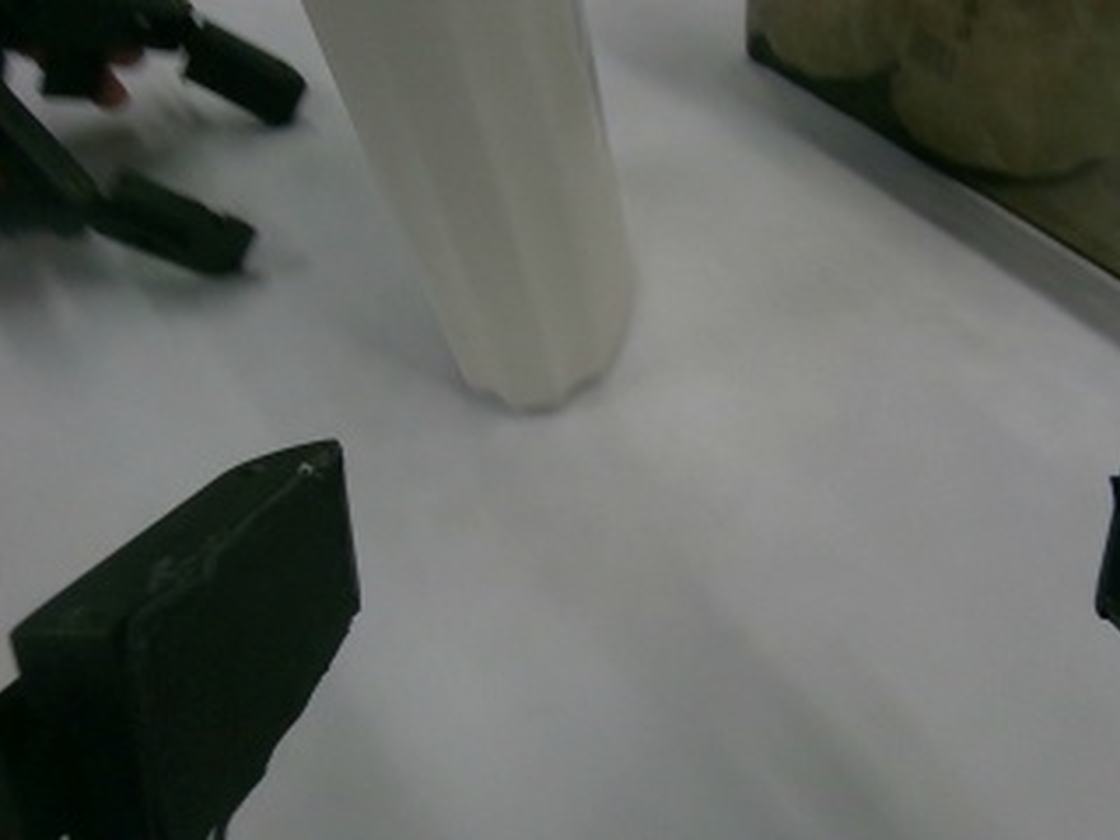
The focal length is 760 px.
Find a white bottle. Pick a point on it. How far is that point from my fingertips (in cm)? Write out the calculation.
Where the fingertips would meet: pixel (716, 477), depth ~ 11.2 cm
White bottle: pixel (463, 75), depth ~ 14.3 cm
Ahead = object depth - fingertip depth = 14.3 - 11.2 = 3.1 cm
Right of the fingertips ~ -4.5 cm
Down from the fingertips ~ -7.4 cm
Distance = sqrt(ahead**2 + right**2 + down**2) = sqrt(3.1**2 + (-4.5)**2 + (-7.4)**2) = 9.2 cm
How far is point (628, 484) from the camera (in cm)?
19.9
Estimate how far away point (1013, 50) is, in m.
0.208
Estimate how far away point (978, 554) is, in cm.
18.2
